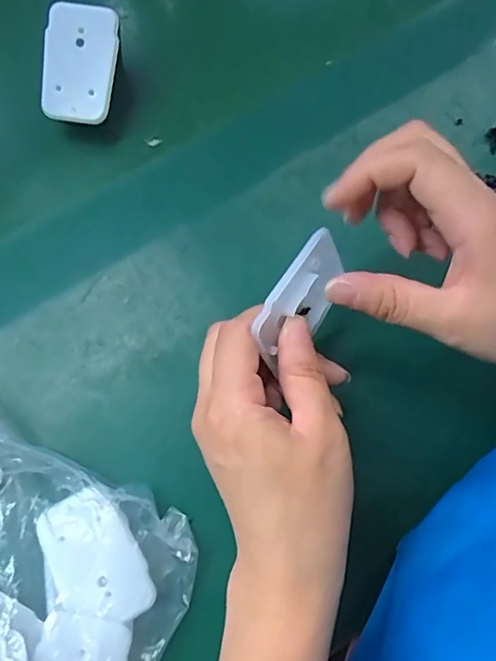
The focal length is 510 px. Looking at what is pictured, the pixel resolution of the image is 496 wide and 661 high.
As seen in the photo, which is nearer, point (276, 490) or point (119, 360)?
point (276, 490)

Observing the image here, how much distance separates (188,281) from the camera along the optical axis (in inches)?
12.25

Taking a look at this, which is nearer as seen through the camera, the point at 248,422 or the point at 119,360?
the point at 248,422

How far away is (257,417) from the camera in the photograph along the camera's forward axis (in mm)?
199

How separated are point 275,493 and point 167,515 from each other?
0.111 metres

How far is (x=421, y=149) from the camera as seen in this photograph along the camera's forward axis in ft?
0.675

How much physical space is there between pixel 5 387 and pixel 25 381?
0.45 inches

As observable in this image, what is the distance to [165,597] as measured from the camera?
0.264 metres

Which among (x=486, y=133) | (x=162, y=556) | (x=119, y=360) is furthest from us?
(x=486, y=133)

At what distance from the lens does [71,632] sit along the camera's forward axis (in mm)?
251

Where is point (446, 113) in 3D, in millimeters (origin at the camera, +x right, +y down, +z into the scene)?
(134, -146, 343)

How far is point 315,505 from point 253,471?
2.8 cm

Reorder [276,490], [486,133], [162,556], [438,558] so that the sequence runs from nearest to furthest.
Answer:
[276,490], [438,558], [162,556], [486,133]

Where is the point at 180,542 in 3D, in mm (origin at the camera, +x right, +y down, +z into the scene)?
(-36, 113, 271)

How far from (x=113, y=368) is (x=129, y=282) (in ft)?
0.174

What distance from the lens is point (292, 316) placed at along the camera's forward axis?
232 millimetres

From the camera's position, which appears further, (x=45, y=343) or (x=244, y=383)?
(x=45, y=343)

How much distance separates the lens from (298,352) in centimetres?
22.3

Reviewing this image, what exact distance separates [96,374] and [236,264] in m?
0.106

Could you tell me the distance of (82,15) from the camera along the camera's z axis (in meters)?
0.310

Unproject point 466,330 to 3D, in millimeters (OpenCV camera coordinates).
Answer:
(92, 0, 214)

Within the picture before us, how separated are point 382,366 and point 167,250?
0.148 meters

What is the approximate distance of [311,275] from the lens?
0.782 feet
